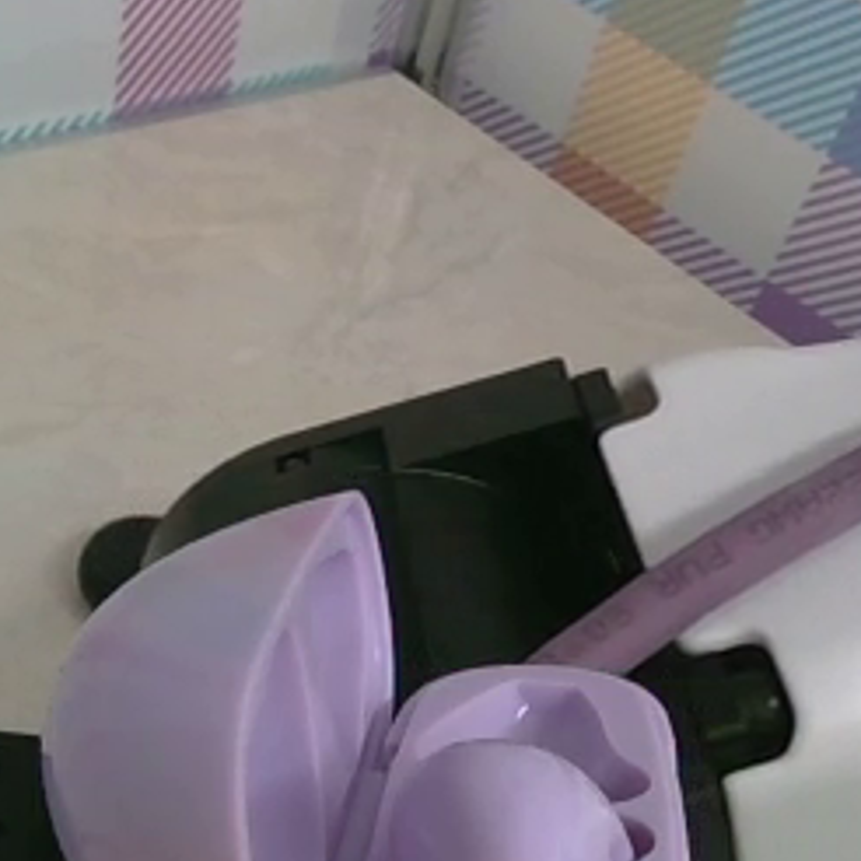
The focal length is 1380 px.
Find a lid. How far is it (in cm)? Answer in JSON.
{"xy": [222, 694], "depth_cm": 7.8}
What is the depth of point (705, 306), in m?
0.798
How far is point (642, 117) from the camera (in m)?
0.893
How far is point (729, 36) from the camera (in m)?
0.834
